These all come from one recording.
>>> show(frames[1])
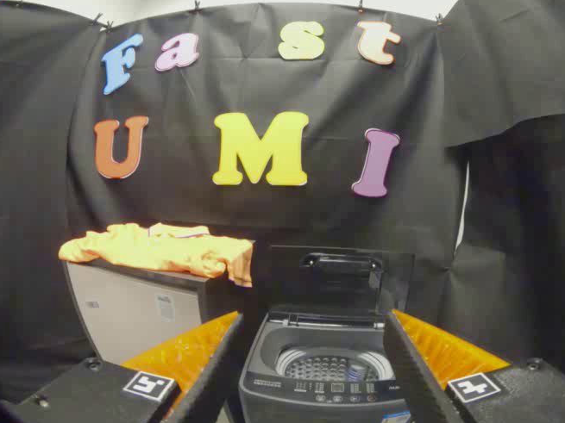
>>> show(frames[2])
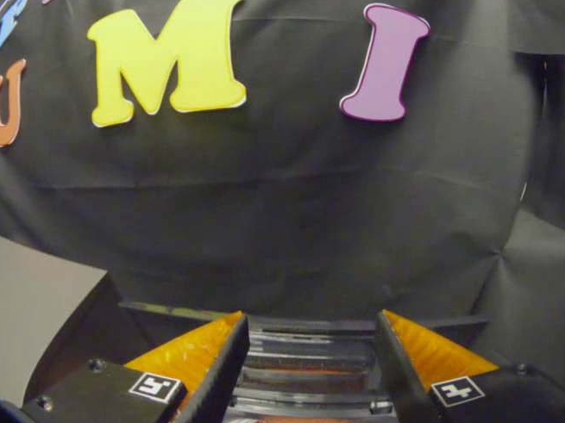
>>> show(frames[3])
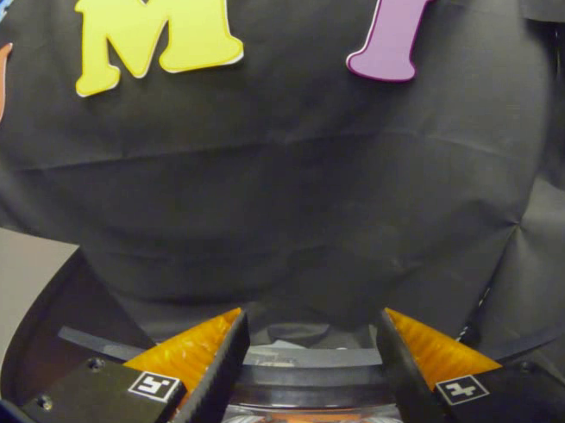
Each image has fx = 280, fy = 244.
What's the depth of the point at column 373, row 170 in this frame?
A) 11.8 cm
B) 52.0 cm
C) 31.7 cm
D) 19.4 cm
B
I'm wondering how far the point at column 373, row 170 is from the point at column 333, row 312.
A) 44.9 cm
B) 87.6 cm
A
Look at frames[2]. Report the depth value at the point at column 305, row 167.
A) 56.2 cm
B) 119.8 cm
A
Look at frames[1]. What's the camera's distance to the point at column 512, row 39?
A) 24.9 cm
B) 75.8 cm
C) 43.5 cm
C
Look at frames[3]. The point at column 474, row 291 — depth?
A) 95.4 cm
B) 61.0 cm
B
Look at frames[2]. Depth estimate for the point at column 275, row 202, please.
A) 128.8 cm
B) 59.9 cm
B
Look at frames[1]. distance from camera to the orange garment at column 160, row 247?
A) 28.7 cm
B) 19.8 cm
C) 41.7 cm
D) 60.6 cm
D
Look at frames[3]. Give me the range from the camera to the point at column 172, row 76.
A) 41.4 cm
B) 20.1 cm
A
